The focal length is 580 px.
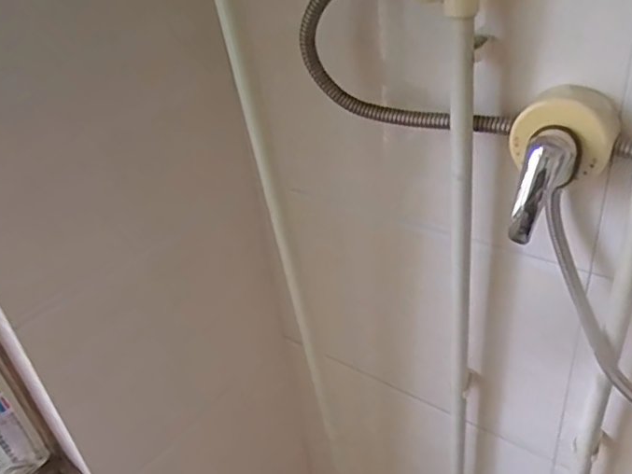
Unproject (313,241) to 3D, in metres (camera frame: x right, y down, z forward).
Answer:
(-0.003, 0.005, 0.722)

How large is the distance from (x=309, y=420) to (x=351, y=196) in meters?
0.517

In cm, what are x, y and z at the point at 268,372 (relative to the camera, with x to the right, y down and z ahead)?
(-7.8, 22.4, 95.4)

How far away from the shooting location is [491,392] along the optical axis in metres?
0.728

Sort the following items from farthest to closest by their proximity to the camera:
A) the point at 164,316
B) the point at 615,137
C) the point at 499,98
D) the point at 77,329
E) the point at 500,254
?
the point at 164,316 → the point at 77,329 → the point at 500,254 → the point at 499,98 → the point at 615,137

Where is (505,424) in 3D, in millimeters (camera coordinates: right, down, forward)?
(300, 296, 913)

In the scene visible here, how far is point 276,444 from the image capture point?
100.6 cm

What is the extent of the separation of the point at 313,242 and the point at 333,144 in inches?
5.04

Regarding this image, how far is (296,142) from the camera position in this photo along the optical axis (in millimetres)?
638

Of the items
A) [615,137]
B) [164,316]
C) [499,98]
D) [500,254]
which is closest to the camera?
[615,137]

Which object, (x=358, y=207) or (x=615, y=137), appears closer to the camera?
(x=615, y=137)

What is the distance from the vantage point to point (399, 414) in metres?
0.911

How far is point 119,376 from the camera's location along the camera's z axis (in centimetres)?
78.5

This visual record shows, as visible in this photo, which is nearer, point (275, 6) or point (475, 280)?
point (275, 6)

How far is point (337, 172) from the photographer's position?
0.692 meters

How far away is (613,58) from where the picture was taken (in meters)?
0.458

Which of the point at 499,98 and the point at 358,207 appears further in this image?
the point at 358,207

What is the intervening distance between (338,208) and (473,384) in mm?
277

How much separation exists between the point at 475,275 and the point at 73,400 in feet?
1.798

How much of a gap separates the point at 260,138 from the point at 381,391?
1.555ft

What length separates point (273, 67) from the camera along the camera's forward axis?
0.558 m

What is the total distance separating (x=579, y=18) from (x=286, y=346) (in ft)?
2.218

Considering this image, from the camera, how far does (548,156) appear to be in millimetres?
458
